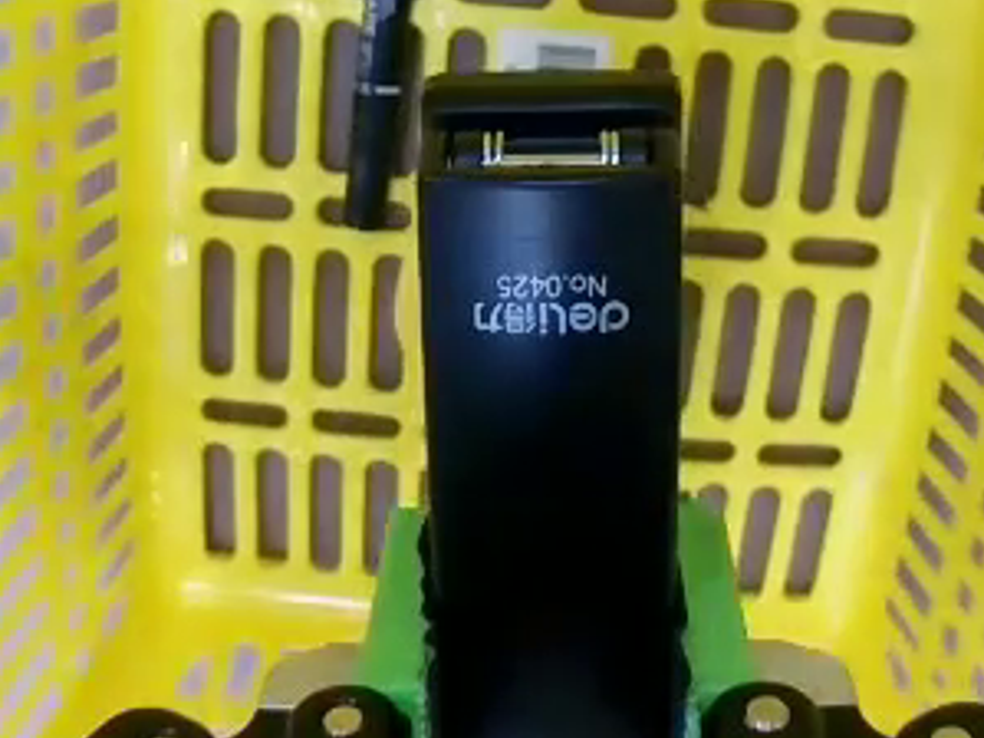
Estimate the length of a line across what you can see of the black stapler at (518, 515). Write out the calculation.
Actual size ~ 2.5 cm
Edges: (424, 516), (675, 514)
Apparent size = sqrt((675 - 424)**2 + (516 - 514)**2) = 251 px
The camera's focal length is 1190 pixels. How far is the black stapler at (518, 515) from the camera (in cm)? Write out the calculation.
Distance = focal length * actual size / apparent size = 1190 * 2.5 / 251 = 11.9 cm
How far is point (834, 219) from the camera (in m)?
0.273
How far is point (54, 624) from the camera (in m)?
0.236
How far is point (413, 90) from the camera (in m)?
0.262
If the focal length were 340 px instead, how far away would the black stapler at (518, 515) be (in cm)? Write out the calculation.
Distance = focal length * actual size / apparent size = 340 * 2.5 / 251 = 3.4 cm
